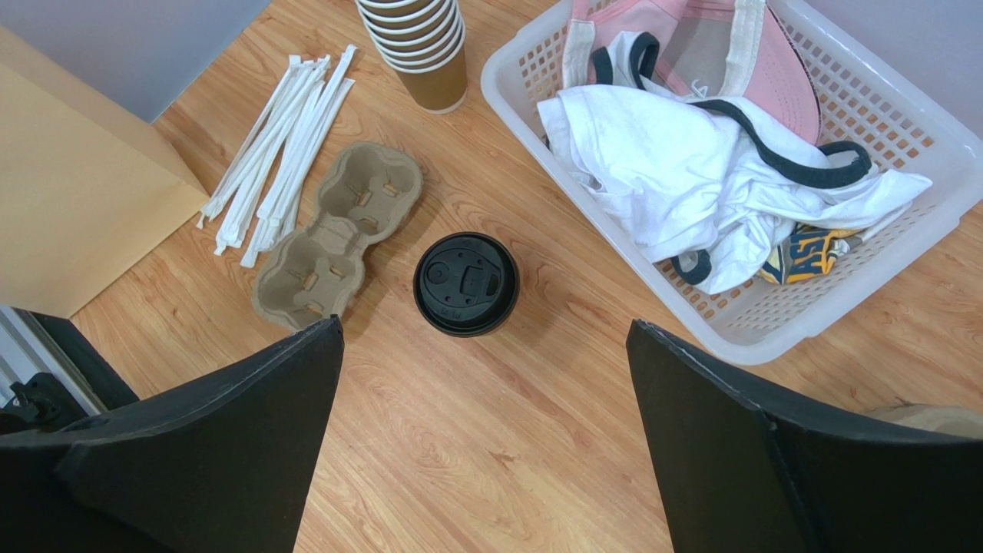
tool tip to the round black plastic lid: 0.256 m.
